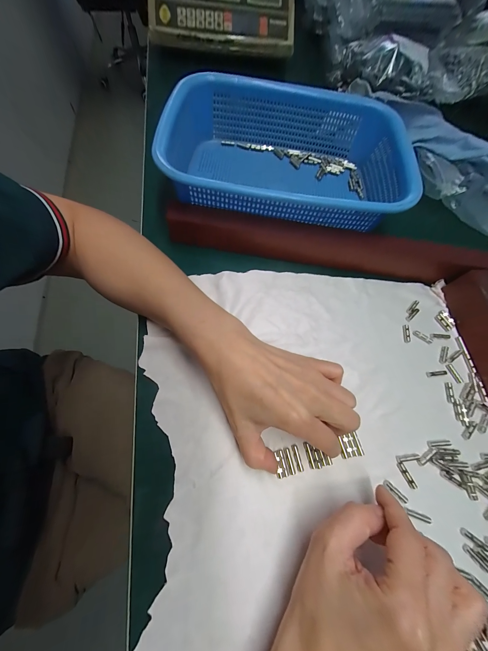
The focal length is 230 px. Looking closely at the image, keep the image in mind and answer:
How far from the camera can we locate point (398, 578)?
12.7 cm

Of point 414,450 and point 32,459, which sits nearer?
point 414,450

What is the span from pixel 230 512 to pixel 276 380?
0.115 meters

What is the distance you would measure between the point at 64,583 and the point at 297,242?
47.8 centimetres

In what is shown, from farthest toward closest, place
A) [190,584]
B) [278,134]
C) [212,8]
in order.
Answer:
[212,8], [278,134], [190,584]

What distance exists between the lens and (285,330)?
0.251 meters

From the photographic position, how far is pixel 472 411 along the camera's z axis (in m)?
0.229

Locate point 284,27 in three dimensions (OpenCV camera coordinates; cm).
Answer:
(7.5, -55.7, 43.7)

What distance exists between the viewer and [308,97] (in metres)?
0.309

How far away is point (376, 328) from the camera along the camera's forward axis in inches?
10.25

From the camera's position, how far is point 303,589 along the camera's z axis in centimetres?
14.6

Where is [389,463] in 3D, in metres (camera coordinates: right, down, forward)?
(0.130, 0.123, 0.209)

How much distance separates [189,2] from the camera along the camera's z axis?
0.381 m

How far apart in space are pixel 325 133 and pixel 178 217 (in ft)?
0.874

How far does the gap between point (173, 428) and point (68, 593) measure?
0.285 m

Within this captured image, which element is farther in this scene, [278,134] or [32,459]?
[278,134]

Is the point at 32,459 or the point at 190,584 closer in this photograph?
the point at 190,584

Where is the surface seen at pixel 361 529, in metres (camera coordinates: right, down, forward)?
(0.077, 0.133, 0.152)

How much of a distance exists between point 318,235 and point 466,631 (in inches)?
11.96

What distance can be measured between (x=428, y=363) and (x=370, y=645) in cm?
22.1

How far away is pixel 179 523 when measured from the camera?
180 millimetres

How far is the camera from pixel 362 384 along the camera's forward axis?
23.3 centimetres

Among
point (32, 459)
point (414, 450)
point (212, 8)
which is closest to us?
point (414, 450)
